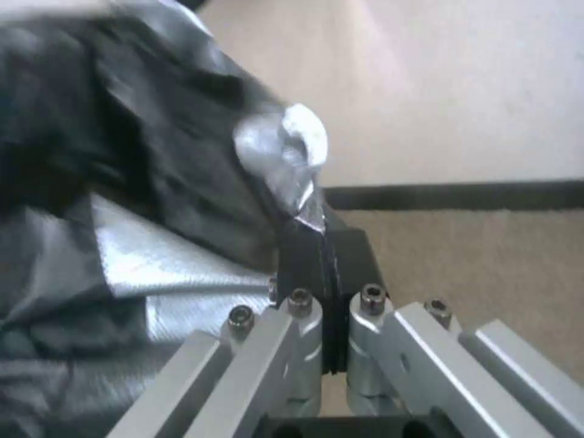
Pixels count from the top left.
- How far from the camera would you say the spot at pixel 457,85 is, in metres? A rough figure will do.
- 0.45 metres
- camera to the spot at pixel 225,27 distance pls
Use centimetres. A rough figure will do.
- 45 centimetres
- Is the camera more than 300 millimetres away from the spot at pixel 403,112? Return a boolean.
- true
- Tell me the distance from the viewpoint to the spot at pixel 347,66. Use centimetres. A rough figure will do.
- 46 centimetres
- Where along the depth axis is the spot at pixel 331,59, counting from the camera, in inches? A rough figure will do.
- 18 inches
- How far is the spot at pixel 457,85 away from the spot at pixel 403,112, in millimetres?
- 83 millimetres
